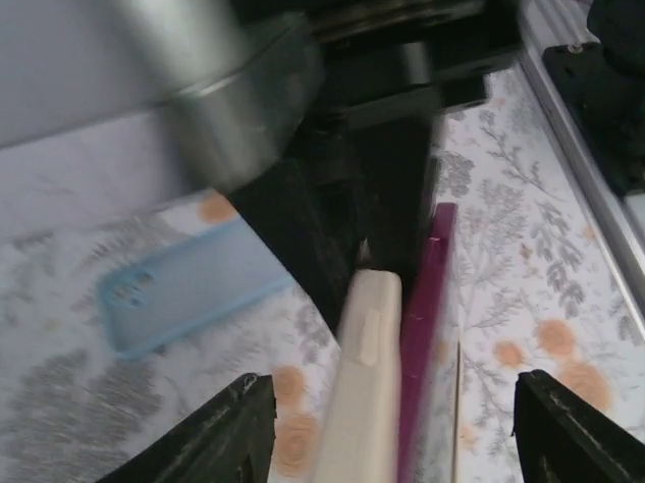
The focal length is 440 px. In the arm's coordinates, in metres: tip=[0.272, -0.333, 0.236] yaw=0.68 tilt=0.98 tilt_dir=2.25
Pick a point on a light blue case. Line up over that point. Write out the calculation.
Light blue case: at (195, 281)
Going straight down, the gripper lands at: (393, 396)
Offset right in the image: about -0.161 m
Offset up in the image: about 0.135 m
Image right, in the arm's axes = (cos(yaw), sin(yaw)) = (cos(0.68), sin(0.68)) = (0.778, 0.629)
Image up, in the arm's axes = (-sin(yaw), cos(yaw)) = (-0.629, 0.778)
Move = offset right * image right + offset up * image up = -0.161 * (0.778, 0.629) + 0.135 * (-0.629, 0.778) = (-0.210, 0.004) m
Target = tip + move = (0.272, -0.333) + (-0.210, 0.004) = (0.062, -0.329) m
Distance to move = sqrt((-0.210)^2 + 0.004^2) = 0.210 m
Lined up to begin with (within 0.02 m)? 0.210 >= 0.02, so no
